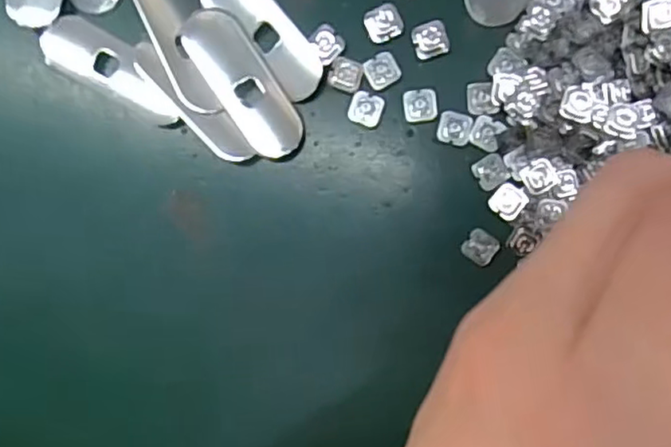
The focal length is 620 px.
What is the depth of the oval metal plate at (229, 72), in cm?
19.9
